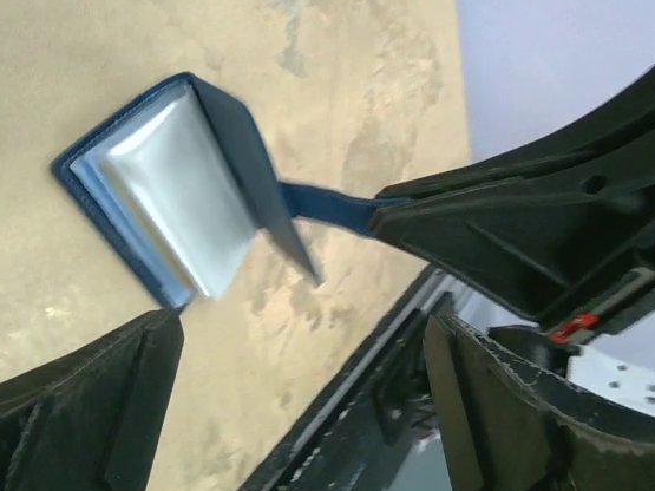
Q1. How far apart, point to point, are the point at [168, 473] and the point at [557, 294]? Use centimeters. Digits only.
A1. 22.5

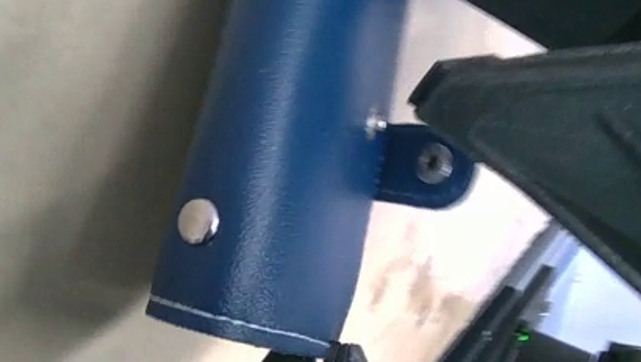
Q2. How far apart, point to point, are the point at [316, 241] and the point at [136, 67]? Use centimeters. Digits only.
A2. 4.6

